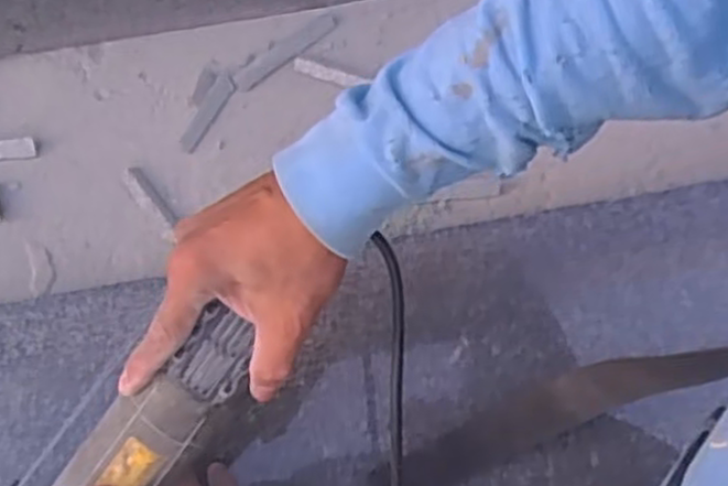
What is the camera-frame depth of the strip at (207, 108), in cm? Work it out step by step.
Edges: (231, 76), (181, 149)
True span parallel to the image plane ~ 6.9 cm
Apparent span = sqrt((231 - 181)**2 + (149 - 76)**2) = 88 px
Focal length ~ 810 px
Depth = focal length * true span / apparent span = 810 * 6.9 / 88 = 63.5 cm
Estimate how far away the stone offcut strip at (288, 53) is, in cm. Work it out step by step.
Edges: (234, 85), (335, 16)
True span parallel to the image plane ~ 9.7 cm
Apparent span = sqrt((335 - 234)**2 + (85 - 16)**2) = 122 px
Depth = focal length * true span / apparent span = 810 * 9.7 / 122 = 64.4 cm
